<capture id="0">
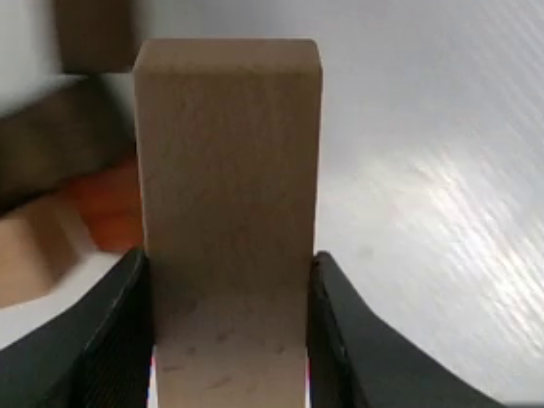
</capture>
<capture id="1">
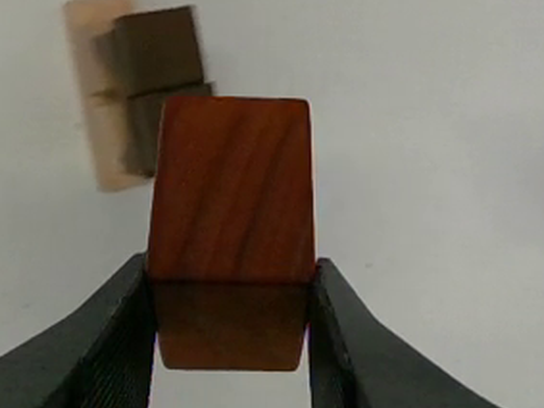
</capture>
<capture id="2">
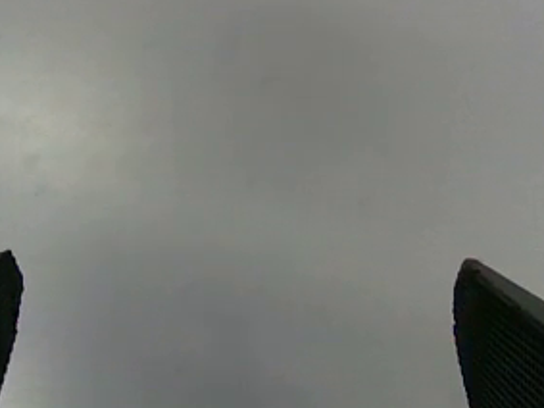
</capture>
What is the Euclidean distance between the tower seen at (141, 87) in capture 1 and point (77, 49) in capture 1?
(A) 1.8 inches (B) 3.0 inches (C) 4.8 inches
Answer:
B
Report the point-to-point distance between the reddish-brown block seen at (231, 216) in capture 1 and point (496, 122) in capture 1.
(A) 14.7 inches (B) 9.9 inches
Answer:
A
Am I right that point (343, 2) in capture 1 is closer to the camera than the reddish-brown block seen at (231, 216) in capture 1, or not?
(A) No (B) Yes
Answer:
A
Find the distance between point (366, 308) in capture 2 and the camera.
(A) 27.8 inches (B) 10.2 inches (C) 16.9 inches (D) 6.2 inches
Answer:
C
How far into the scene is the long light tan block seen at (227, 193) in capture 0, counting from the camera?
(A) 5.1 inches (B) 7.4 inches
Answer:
A
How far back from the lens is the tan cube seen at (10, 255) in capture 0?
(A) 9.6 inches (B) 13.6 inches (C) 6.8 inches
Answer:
A
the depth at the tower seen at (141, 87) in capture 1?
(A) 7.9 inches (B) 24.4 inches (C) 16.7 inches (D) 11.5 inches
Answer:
D
